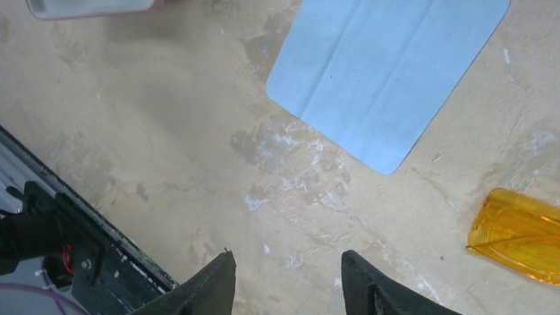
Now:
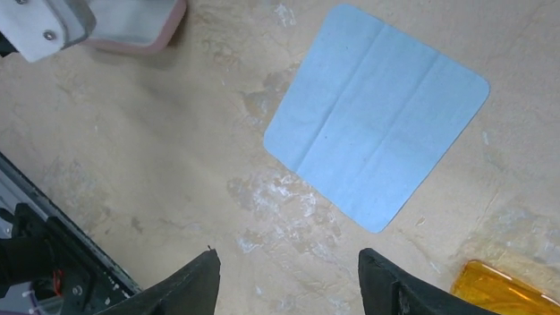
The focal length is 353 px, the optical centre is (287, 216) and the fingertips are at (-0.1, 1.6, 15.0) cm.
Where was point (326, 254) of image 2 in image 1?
[336, 203]
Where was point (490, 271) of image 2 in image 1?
[516, 202]
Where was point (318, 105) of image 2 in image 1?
[321, 42]
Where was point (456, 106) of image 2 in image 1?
[472, 24]
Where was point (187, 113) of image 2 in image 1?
[187, 69]
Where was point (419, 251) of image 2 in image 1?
[436, 191]
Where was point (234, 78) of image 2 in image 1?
[234, 25]
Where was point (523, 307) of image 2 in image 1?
[554, 240]
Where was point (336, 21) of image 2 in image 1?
out of view
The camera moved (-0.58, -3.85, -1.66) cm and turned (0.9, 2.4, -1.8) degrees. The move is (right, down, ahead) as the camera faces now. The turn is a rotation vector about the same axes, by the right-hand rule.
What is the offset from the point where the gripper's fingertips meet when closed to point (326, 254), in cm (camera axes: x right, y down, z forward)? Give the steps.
Same point in image 1: (336, 203)
Lens distortion: small
Without the rotation = (336, 203) rotated by (-0.9, -2.4, 1.8) degrees = (321, 210)
Shift in y = 210 - 254 = -44 px
Pixels from centre = 210 - 216 = -6 px
Depth = (focal length · move down - pixels from centre · move ahead) / shift = (353 · (-3.85) - (-6) · (-1.66)) / (-44) = (-1359.05 - 9.96) / (-44) = -1369.01 / (-44) = 31.1 cm
Right of the camera = (x - centre x) · depth / focal length = (326 - 287) · 31.1 / 353 = 3.4 cm
Down from the camera = (y - centre y) · depth / focal length = (254 - 216) · 31.1 / 353 = 3.3 cm
From the fingertips = (right, down, depth) - fingertips = (3.4, 3.3, 31.1) - (-0.1, 1.6, 15.0) = (3.5, 1.7, 16.1) cm
Between the fingers? no
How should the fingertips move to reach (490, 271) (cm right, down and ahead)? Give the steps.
Same point in image 1: (516, 202)
Lens distortion: small
Without the rotation = (516, 202) rotated by (-0.9, -2.4, 1.8) degrees = (496, 215)
Shift in y = 215 - 271 = -56 px
Pixels from centre = 215 - 216 = -1 px
Depth = (focal length · move down - pixels from centre · move ahead) / shift = (353 · (-3.85) - (-1) · (-1.66)) / (-56) = (-1359.05 - 1.66) / (-56) = -1360.71 / (-56) = 24.3 cm
Right of the camera ≈ 14.2 cm
Down from the camera ≈ 3.8 cm
From the fingertips = (right, down, depth) - fingertips = (14.2, 3.8, 24.3) - (-0.1, 1.6, 15.0) = (14.3, 2.2, 9.3) cm
Between the fingers? no
